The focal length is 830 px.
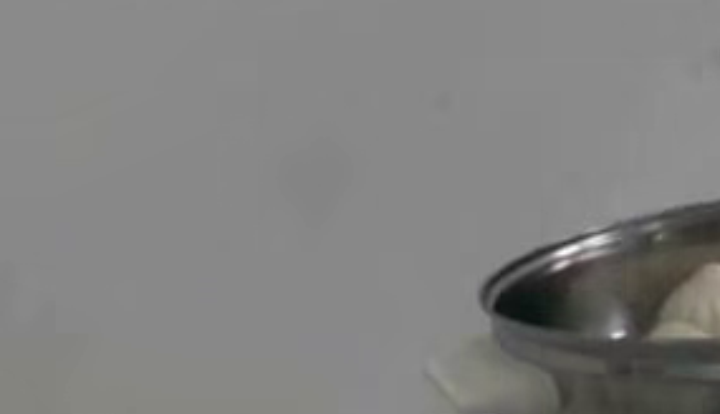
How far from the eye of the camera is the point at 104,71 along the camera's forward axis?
65.1 cm

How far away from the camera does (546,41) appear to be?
73.6 cm

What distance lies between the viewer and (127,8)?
651 mm

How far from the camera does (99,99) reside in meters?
0.653

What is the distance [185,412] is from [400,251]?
232 millimetres

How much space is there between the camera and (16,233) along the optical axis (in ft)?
2.120

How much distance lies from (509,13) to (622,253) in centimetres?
24.9

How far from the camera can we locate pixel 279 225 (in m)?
0.702

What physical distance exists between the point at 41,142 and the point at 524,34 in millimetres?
411

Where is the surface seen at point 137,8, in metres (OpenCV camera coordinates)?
(-0.179, -0.159, 0.653)

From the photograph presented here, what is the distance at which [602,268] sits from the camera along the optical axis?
56.7 cm

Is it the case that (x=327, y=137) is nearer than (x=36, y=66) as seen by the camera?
No

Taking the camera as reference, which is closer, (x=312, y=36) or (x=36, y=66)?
(x=36, y=66)

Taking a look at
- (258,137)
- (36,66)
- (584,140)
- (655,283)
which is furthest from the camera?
(584,140)

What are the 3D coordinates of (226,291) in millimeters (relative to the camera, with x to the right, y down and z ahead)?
(-115, 72, 697)

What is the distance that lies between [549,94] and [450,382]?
382 millimetres

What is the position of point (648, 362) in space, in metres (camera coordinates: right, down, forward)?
(0.113, 0.062, 0.351)

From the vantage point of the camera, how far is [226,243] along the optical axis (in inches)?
27.26

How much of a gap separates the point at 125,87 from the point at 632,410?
0.460 metres

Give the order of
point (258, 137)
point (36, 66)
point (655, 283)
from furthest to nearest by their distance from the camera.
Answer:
point (258, 137) > point (36, 66) > point (655, 283)

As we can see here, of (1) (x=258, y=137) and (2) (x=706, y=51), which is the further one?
(2) (x=706, y=51)

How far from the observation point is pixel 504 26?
28.62 inches

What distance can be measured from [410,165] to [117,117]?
0.249 m
